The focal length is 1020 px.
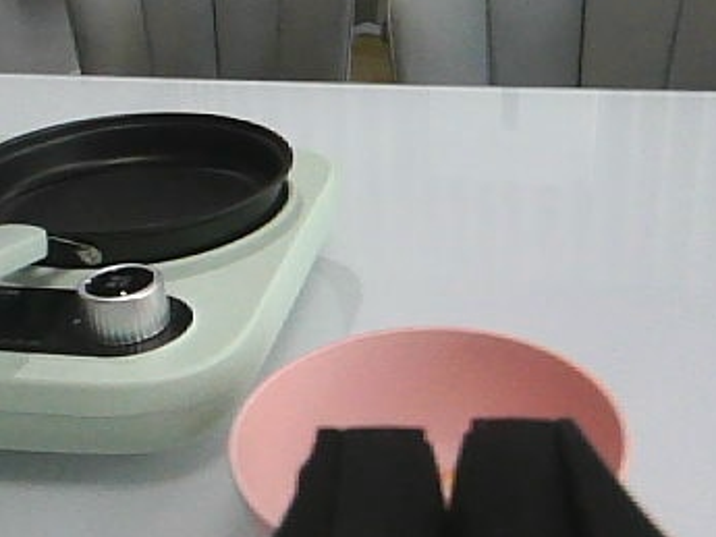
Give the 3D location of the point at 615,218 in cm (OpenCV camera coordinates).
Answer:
(16.1, -3.1, 63.0)

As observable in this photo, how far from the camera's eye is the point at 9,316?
41.9 cm

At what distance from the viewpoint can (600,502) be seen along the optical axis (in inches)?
3.70

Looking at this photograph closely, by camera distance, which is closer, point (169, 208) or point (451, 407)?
point (451, 407)

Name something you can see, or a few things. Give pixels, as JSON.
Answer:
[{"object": "round pink bowl", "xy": [424, 413]}]

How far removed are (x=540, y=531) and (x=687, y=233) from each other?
547mm

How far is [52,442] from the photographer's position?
1.301ft

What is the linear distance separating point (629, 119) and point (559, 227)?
0.224m

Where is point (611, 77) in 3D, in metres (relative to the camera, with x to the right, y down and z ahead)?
(0.329, -0.248, 1.301)

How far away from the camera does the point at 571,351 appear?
49.1 centimetres

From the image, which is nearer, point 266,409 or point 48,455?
point 266,409

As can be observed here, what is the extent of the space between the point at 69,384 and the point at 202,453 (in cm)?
7.4

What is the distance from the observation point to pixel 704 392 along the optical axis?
45.4cm

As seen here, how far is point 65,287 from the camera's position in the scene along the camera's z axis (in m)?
0.441

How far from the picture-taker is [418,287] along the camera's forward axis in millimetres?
556

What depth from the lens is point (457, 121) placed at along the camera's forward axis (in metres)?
0.816

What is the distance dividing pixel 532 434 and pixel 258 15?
5.760ft

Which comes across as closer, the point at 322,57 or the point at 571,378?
the point at 571,378
